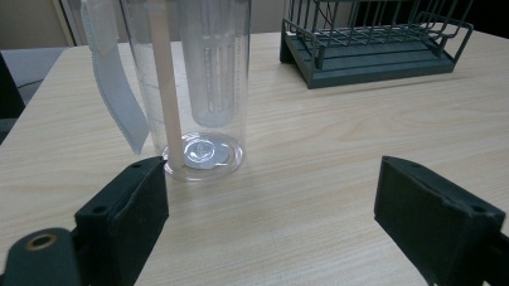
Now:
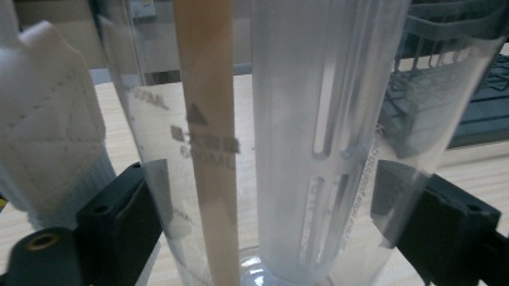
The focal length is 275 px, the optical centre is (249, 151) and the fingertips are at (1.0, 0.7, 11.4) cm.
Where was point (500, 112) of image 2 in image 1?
[371, 62]
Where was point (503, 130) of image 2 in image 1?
[371, 74]
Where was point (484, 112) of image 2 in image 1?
[361, 62]
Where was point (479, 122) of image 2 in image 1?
[357, 68]
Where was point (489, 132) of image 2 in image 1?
[362, 75]
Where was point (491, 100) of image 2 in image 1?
[369, 55]
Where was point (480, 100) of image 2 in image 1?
[361, 54]
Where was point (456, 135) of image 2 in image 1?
[339, 75]
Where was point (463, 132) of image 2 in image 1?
[346, 74]
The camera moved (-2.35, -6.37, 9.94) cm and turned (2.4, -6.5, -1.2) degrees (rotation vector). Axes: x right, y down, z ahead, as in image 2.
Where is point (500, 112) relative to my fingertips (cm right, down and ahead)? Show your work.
In image 1: (371, 62)
Lens distortion: small
With the camera's turn undone = (371, 62) rotated by (-2.4, 6.5, 1.2) degrees = (410, 73)
Disparity in x = 410 - 500 = -90 px
Pixels from centre = 410 - 249 = 161 px
Depth = (focal length · move right - pixels from centre · move ahead) / disparity = (275 · (-2.35) - 161 · 9.94) / (-90) = (-646.25 - 1600.34) / (-90) = -2246.59 / (-90) = 25.0 cm
Right of the camera ≈ 23.1 cm
Down from the camera ≈ -3.6 cm
From the fingertips = (right, down, depth) - fingertips = (23.1, -3.6, 25.0) - (1.0, 0.7, 11.4) = (22.1, -4.3, 13.6) cm
Between the fingers? no
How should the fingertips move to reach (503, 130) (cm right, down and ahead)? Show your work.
In image 1: (371, 74)
Lens distortion: small
With the camera's turn undone = (371, 74) rotated by (-2.4, 6.5, 1.2) degrees = (410, 85)
Disparity in x = 410 - 503 = -93 px
Pixels from centre = 410 - 249 = 161 px
Depth = (focal length · move right - pixels from centre · move ahead) / disparity = (275 · (-2.35) - 161 · 9.94) / (-93) = (-646.25 - 1600.34) / (-93) = -2246.59 / (-93) = 24.2 cm
Right of the camera ≈ 22.6 cm
Down from the camera ≈ -1.9 cm
From the fingertips = (right, down, depth) - fingertips = (22.6, -1.9, 24.2) - (1.0, 0.7, 11.4) = (21.6, -2.6, 12.8) cm
Between the fingers? no
